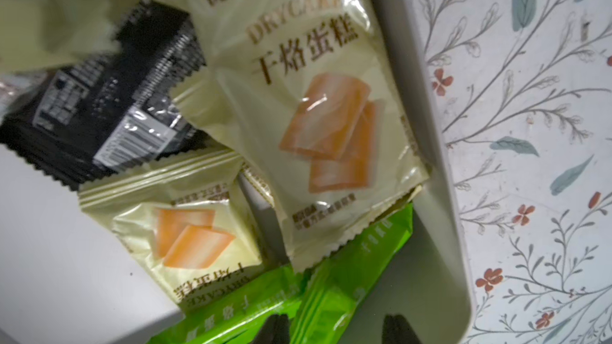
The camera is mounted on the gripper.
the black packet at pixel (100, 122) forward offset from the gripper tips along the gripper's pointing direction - 28 mm
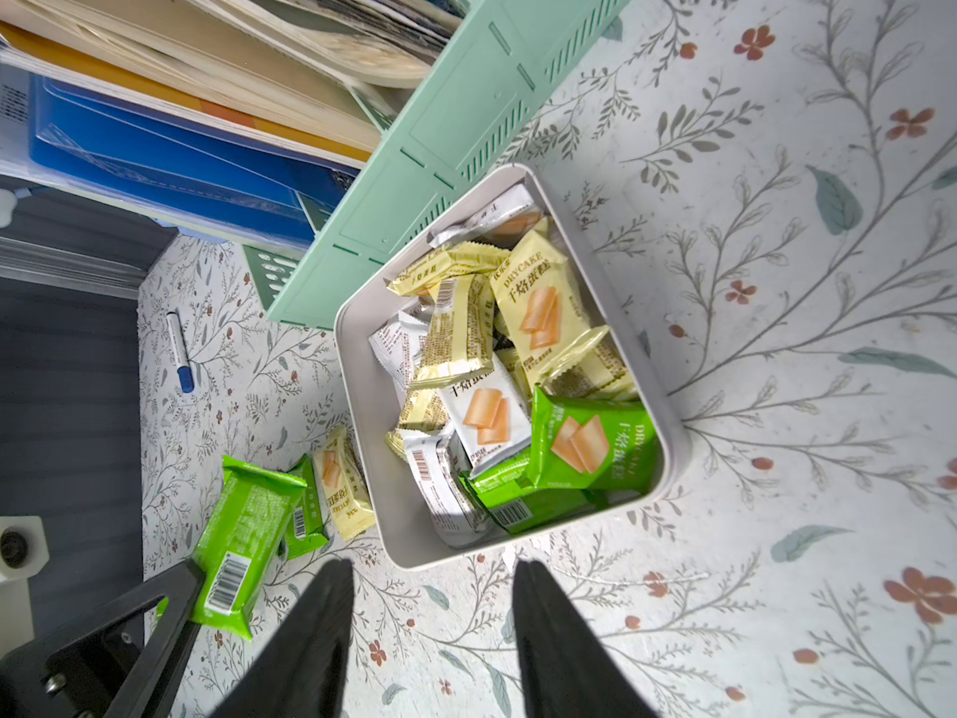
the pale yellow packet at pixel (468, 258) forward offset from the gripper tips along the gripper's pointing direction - 185 mm
